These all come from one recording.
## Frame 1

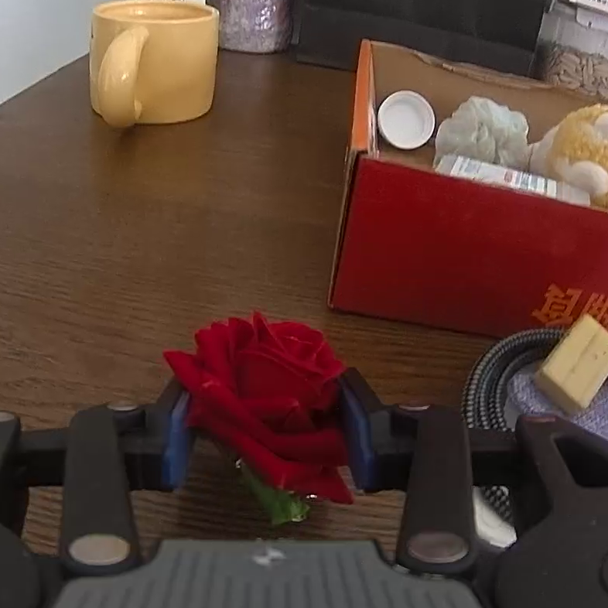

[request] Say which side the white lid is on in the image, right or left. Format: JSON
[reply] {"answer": "right"}
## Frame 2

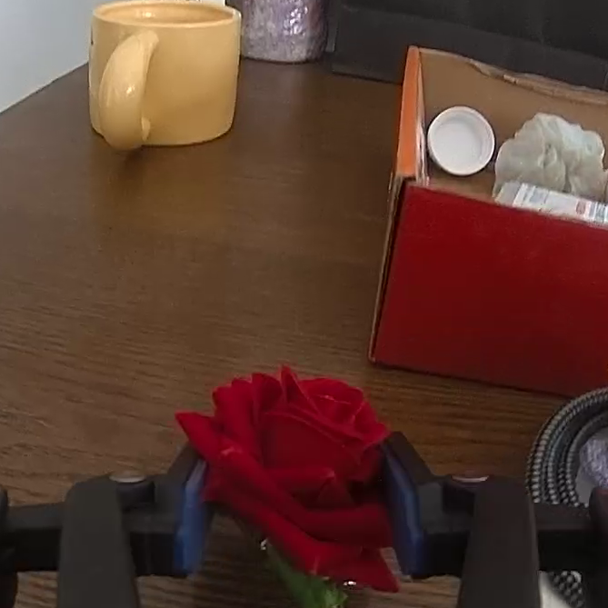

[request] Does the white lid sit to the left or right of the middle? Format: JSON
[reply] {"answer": "right"}
